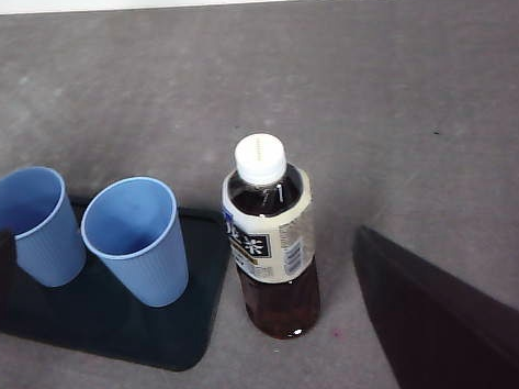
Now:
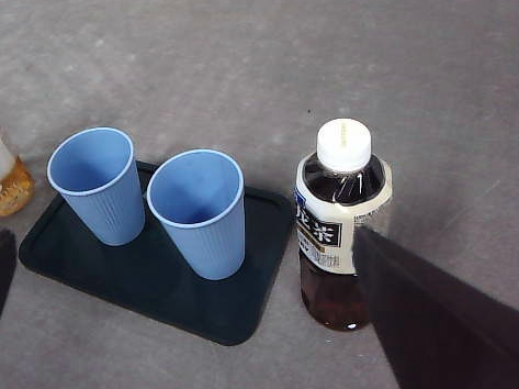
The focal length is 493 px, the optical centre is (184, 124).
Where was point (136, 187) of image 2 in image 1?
[72, 223]
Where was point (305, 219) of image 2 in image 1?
[236, 234]
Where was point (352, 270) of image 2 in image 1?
[286, 278]
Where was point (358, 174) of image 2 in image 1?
[277, 184]
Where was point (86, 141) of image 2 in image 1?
[14, 182]
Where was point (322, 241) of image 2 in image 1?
[253, 253]
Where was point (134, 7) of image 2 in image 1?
[57, 40]
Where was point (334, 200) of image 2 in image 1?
[258, 213]
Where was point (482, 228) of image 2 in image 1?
[404, 219]
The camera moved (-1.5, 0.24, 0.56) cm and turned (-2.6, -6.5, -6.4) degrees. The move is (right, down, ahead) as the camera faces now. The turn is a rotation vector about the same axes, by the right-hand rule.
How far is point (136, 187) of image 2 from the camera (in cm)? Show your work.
In image 1: (72, 223)
Lens distortion: small
With the camera's turn undone = (72, 223) rotated by (2.6, 6.5, 6.4) degrees = (121, 189)
Disparity in x = 121 - 136 = -15 px
Pixels from centre = 121 - 184 = -63 px
Depth = (focal length × move right - pixels from centre × move ahead) / disparity = (493 × (-1.5) - (-63) × 0.56) / (-15) = (-739.5 - (-35.28)) / (-15) = -704.22 / (-15) = 46.9 cm
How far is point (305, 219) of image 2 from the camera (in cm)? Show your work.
In image 1: (236, 234)
Lens distortion: small
With the camera's turn undone = (236, 234) rotated by (2.6, 6.5, 6.4) degrees = (281, 221)
Disparity in x = 281 - 305 = -24 px
Pixels from centre = 281 - 184 = 97 px
Depth = (focal length × move right - pixels from centre × move ahead) / disparity = (493 × (-1.5) - 97 × 0.56) / (-24) = (-739.5 - 54.32) / (-24) = -793.82 / (-24) = 33.1 cm
